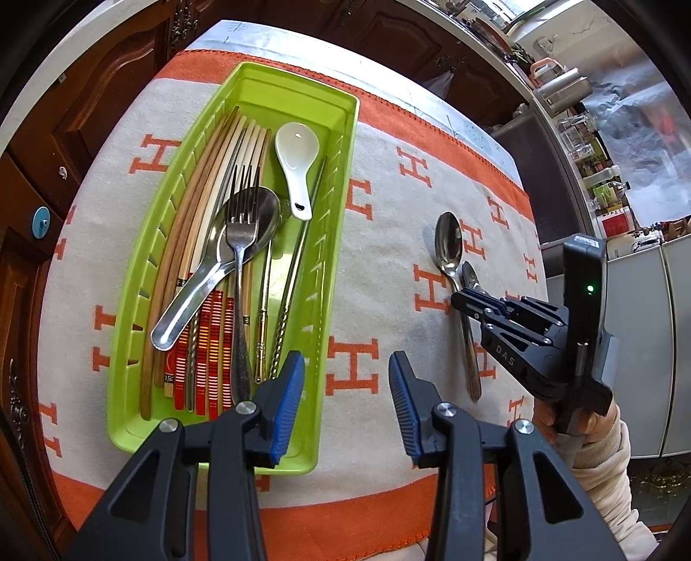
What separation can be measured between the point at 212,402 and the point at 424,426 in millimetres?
136

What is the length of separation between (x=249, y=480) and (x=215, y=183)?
0.193m

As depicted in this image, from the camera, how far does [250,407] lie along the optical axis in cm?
7.7

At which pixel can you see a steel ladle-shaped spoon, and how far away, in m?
(216, 268), 0.156 m

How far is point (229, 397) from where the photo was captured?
152 millimetres

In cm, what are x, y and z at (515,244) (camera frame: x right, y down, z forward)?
(28.2, -7.9, 36.5)

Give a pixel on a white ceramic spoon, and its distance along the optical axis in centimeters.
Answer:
[297,160], 20.0 centimeters

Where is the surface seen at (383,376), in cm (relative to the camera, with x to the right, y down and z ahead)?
(3.3, 7.0, 21.3)

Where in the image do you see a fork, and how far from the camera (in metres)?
(243, 242), 0.167 metres

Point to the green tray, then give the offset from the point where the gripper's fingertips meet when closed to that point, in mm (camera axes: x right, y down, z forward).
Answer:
(337, 181), offset (-4, -117, 53)

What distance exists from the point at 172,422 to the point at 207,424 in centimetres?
1.2

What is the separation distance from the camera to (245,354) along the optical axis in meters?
0.160

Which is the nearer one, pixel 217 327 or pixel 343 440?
pixel 217 327

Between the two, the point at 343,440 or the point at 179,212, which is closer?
the point at 179,212

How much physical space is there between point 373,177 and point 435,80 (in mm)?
849

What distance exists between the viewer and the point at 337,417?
0.189 m

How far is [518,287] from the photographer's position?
345 millimetres

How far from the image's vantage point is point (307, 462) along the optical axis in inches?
5.12

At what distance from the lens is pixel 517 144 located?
0.756m

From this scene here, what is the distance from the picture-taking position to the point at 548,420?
0.528 ft

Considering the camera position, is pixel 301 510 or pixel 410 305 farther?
pixel 410 305
